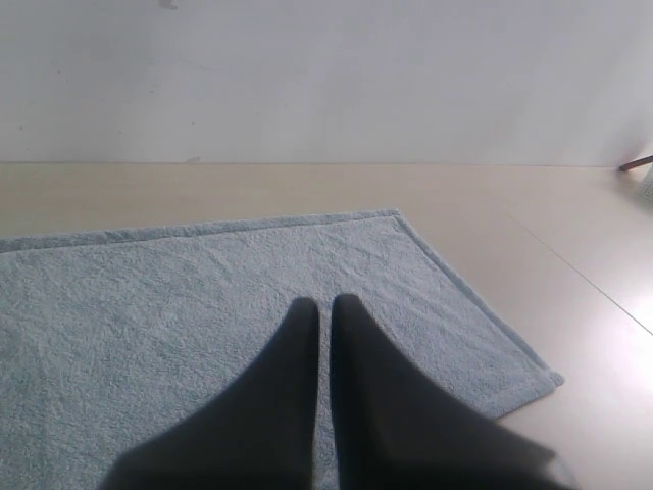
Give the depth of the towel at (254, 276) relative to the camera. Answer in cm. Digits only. 53.3
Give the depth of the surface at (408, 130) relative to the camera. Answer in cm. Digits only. 83.6
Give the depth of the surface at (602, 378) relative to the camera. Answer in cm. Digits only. 56.5
